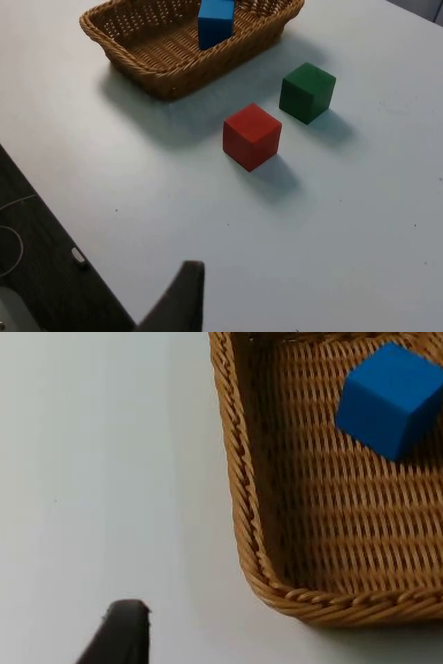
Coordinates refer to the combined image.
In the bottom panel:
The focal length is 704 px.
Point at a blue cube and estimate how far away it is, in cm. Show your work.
Position in the image: (393, 400)
Edges: (367, 445), (413, 353)
Apparent span = sqrt((413 - 367)**2 + (445 - 353)**2) = 103 px
Real span ~ 6.9 cm
Distance from the camera = focal length * real span / apparent span = 704 * 6.9 / 103 = 47.2 cm
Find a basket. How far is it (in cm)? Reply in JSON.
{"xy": [228, 421], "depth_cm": 44.9}
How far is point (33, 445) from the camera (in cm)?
52.6
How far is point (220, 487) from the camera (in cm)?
49.4
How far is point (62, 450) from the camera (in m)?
0.52
